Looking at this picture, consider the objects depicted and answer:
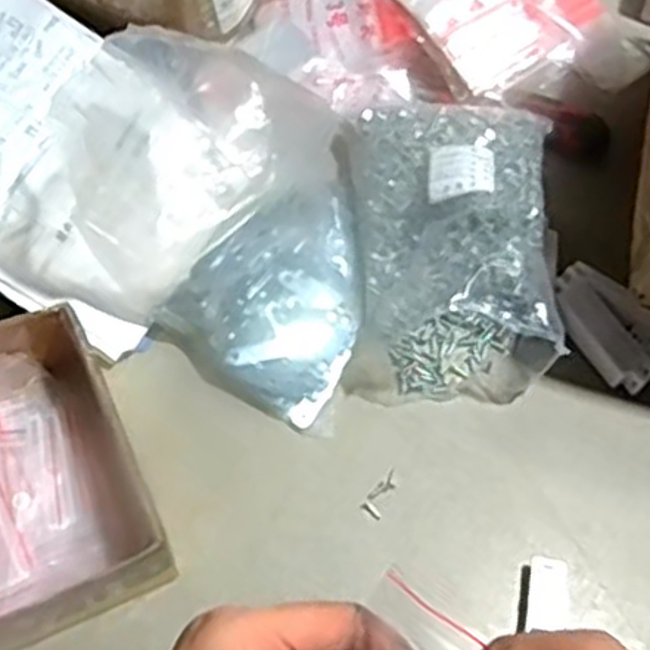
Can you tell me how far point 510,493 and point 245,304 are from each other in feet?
0.699

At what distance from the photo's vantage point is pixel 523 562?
1.888 ft

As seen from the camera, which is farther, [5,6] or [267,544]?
[5,6]

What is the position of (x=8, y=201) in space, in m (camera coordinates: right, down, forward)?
(-0.224, -0.087, 0.644)

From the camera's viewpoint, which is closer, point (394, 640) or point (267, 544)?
point (394, 640)

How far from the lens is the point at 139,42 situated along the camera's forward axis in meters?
0.573

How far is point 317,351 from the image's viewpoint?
61.7 centimetres

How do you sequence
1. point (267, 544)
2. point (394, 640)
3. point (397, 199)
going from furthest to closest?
point (397, 199) → point (267, 544) → point (394, 640)

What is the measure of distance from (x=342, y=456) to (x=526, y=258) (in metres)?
0.185

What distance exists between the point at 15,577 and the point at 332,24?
484 millimetres

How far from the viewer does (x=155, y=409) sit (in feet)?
2.028

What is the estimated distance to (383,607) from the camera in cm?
56.0

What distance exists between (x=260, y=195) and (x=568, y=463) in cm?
27.2

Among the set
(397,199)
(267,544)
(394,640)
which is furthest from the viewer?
(397,199)

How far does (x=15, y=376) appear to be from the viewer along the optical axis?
0.604 meters

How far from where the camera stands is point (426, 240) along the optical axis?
639mm

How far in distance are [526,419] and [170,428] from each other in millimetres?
238

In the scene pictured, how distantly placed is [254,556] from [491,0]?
463mm

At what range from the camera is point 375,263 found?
2.106 feet

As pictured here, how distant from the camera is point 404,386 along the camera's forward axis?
2.079 ft

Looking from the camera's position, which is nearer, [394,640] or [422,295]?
[394,640]

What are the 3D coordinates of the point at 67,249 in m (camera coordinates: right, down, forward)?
(-0.182, -0.053, 0.643)

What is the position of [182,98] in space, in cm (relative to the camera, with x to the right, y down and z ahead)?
(-9.7, -15.3, 62.0)
